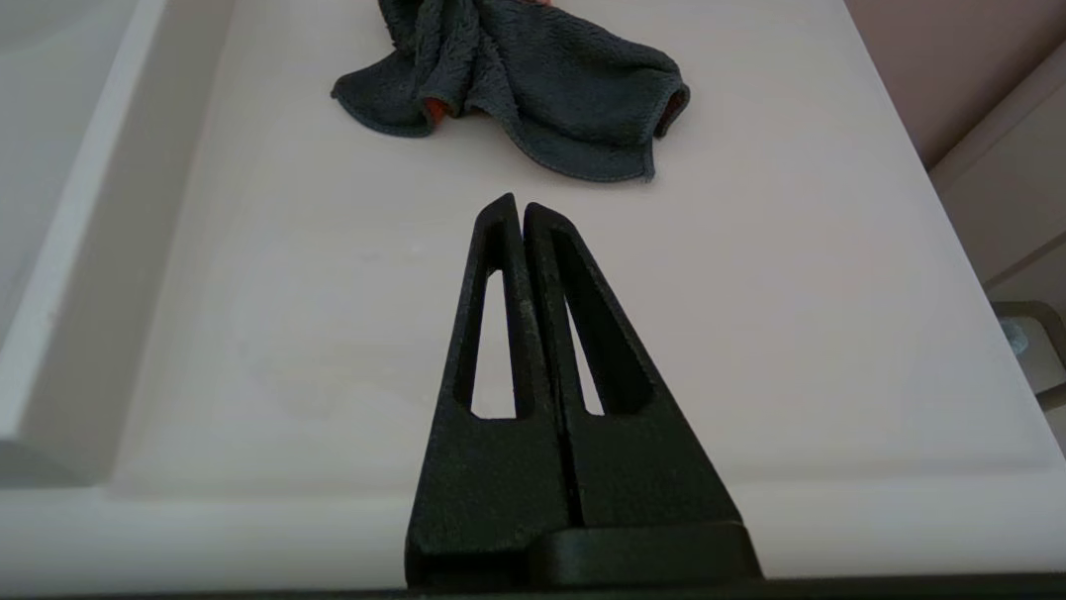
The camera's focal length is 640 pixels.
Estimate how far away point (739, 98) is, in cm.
34.5
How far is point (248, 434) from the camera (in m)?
0.259
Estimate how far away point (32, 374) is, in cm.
21.8
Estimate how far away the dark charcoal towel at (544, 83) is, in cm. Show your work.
Physical size ≈ 16.2 cm
Opposite edges: (380, 7), (656, 136)
Apparent size = √((656 - 380)² + (136 - 7)²) = 305 px
Depth = focal length × physical size / apparent size = 640 × 16.2 / 305 = 34.0 cm
